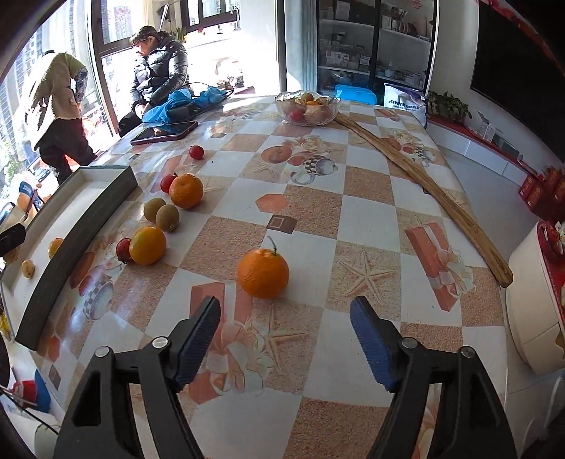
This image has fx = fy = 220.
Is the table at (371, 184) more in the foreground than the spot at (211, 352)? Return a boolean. False
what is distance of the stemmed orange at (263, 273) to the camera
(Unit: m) I'd say 0.14 metres.
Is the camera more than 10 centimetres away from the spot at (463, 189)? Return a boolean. True
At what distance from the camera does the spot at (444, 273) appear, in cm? It's about 16 centimetres away.
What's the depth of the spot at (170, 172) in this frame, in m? The camera is 0.27 metres from the spot at (170, 172).
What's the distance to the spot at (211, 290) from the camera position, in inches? 6 inches from the camera.
